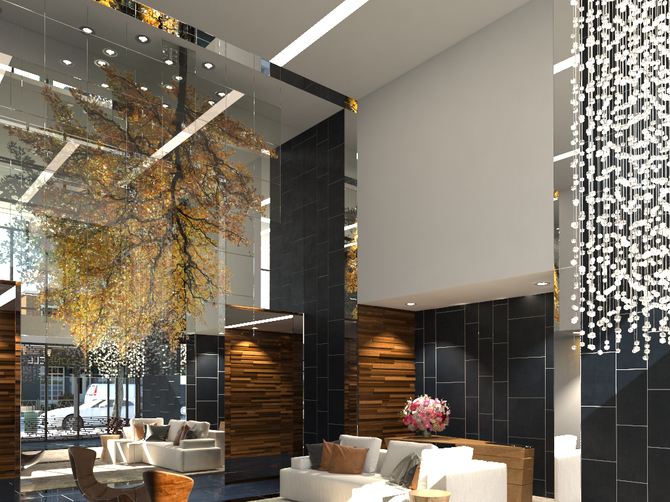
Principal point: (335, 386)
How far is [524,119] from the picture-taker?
21.4 ft

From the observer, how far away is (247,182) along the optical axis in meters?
7.93

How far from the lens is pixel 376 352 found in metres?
8.92

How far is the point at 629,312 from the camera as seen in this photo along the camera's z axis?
18.4 feet

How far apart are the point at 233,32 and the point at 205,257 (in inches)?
109

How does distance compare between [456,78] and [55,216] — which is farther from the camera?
[456,78]

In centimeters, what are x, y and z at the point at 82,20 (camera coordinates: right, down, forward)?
(-305, -442, 681)

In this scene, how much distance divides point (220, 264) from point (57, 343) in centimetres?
232

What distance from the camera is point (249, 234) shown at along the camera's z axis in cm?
795

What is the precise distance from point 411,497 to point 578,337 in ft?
8.48

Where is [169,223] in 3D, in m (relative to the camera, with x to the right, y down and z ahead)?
(-2.10, -2.08, 7.18)

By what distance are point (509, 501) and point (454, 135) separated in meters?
4.73

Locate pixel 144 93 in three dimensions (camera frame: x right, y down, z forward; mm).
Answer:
(-2360, -3624, 6980)

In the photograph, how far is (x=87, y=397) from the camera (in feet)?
24.3

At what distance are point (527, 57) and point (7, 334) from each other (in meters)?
8.69

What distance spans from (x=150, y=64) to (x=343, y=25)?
243 cm

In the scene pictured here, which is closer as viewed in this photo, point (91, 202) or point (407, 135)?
point (91, 202)

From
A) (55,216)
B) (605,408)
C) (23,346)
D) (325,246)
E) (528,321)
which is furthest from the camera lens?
(325,246)

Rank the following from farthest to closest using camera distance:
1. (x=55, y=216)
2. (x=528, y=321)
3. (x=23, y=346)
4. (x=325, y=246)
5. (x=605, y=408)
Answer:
(x=325, y=246)
(x=528, y=321)
(x=23, y=346)
(x=55, y=216)
(x=605, y=408)

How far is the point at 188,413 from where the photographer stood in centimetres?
833

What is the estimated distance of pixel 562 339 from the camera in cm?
615

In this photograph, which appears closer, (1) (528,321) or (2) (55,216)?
(2) (55,216)

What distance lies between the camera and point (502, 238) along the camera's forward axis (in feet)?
22.1
